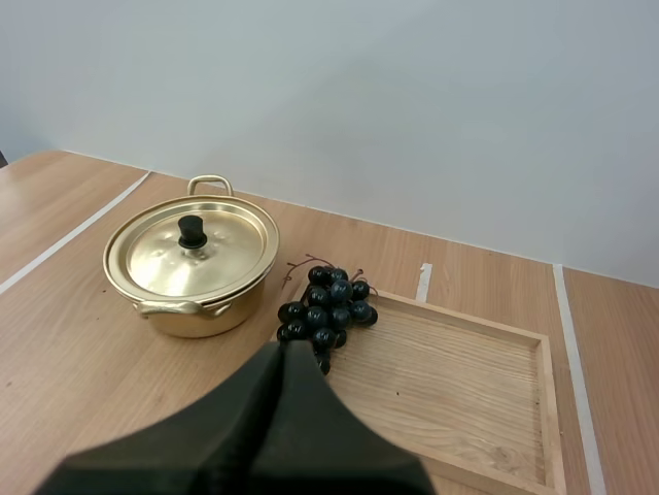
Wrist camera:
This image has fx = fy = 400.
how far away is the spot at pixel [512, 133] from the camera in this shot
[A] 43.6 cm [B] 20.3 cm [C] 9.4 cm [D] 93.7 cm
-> A
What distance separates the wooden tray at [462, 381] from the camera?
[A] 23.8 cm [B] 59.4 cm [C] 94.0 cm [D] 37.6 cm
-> D
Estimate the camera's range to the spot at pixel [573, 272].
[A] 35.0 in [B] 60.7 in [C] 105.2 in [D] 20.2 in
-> D
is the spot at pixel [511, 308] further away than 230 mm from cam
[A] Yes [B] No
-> A
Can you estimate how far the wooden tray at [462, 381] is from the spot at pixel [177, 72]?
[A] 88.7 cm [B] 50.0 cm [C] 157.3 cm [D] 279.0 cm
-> B
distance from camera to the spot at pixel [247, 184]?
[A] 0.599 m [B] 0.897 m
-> A
